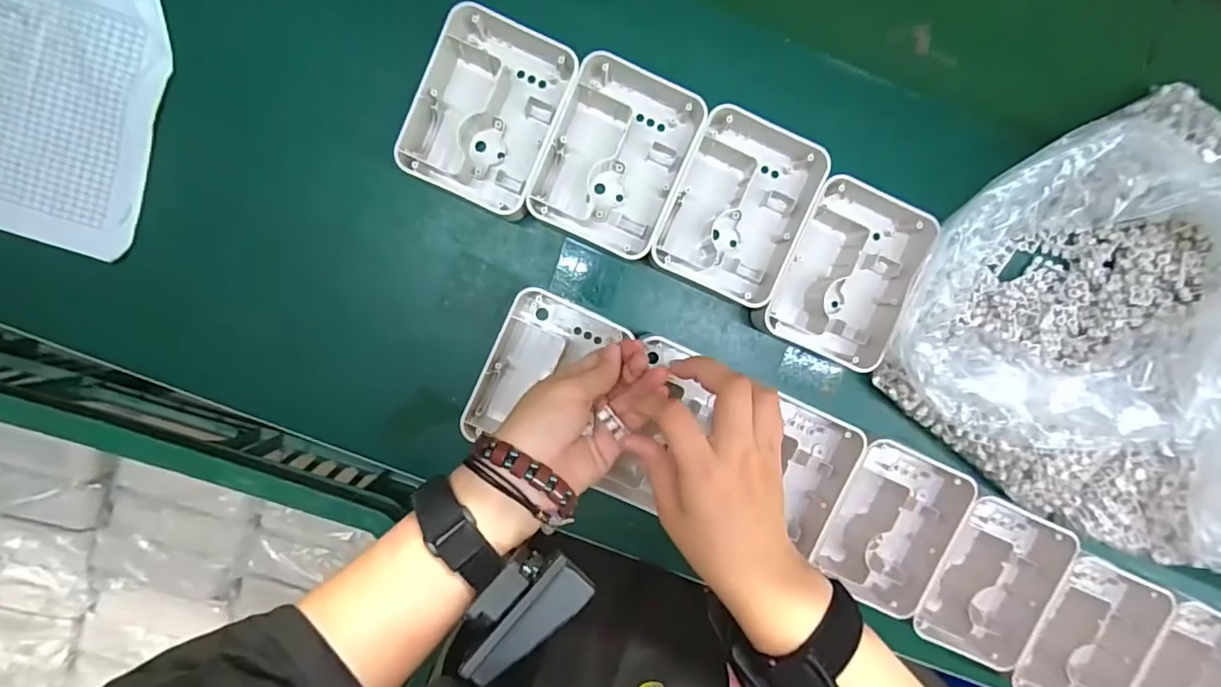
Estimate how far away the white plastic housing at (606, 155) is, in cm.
40.6
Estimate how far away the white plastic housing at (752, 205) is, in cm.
41.1
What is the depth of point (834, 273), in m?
0.399
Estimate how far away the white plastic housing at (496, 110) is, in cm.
40.1
